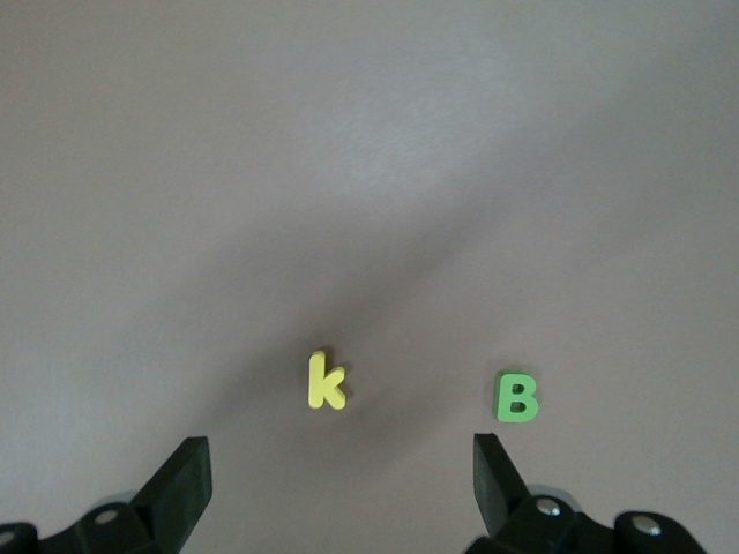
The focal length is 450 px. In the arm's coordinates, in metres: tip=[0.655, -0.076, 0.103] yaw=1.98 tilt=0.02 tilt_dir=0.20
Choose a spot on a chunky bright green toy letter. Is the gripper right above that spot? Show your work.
Chunky bright green toy letter: pixel (516, 406)
Spot straight below the gripper: (353, 352)
Error right in the image: about 0.101 m
Error up in the image: about -0.035 m
Image right, in the arm's axes = (cos(yaw), sin(yaw)) = (cos(1.98), sin(1.98)) = (-0.398, 0.917)
Image up, in the arm's axes = (-sin(yaw), cos(yaw)) = (-0.917, -0.398)
Move = error right * image right + error up * image up = 0.101 * (-0.398, 0.917) + (-0.035) * (-0.917, -0.398) = (-0.008, 0.107) m
New position = tip + move = (0.655, -0.076) + (-0.008, 0.107) = (0.647, 0.031) m
Distance to move = sqrt((-0.008)^2 + 0.107^2) = 0.107 m
Lined up (within 0.02 m)? 0.107 >= 0.02, so no
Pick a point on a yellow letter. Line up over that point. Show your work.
Yellow letter: pixel (325, 383)
Spot straight below the gripper: (353, 352)
Error right in the image: about -0.016 m
Error up in the image: about -0.017 m
Image right, in the arm's axes = (cos(yaw), sin(yaw)) = (cos(1.98), sin(1.98)) = (-0.398, 0.917)
Image up, in the arm's axes = (-sin(yaw), cos(yaw)) = (-0.917, -0.398)
Move = error right * image right + error up * image up = -0.016 * (-0.398, 0.917) + (-0.017) * (-0.917, -0.398) = (0.022, -0.008) m
New position = tip + move = (0.655, -0.076) + (0.022, -0.008) = (0.677, -0.084) m
Distance to move = sqrt(0.022^2 + (-0.008)^2) = 0.023 m
Lined up to begin with (within 0.02 m)? 0.023 >= 0.02, so no
